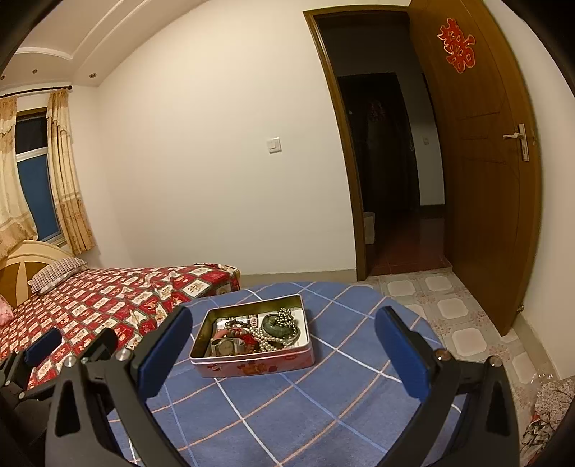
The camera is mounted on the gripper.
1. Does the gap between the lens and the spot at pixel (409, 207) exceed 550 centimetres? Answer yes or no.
no
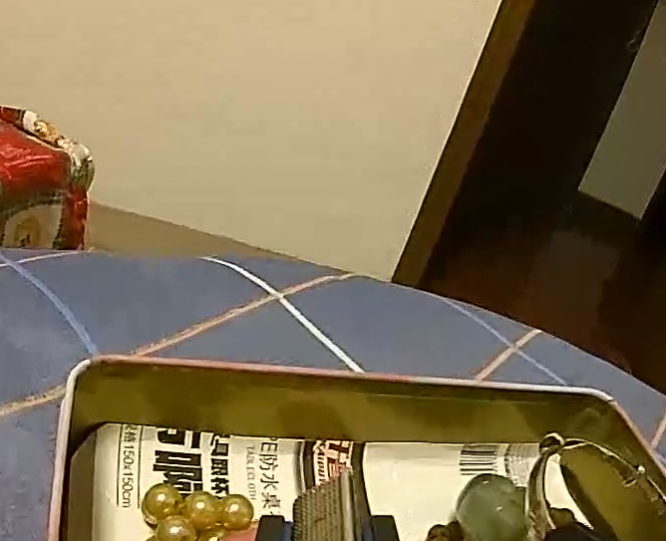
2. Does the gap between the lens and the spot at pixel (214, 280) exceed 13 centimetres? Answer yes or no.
yes
